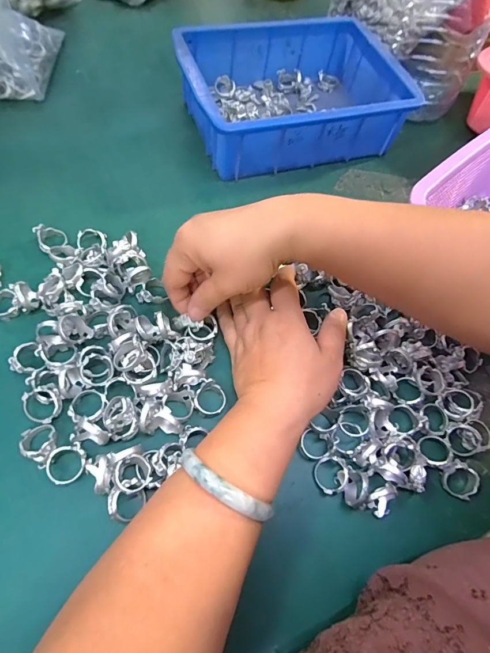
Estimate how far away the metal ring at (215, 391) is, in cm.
29.4
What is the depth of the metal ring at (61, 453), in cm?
26.1
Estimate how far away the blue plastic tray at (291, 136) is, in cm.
44.4
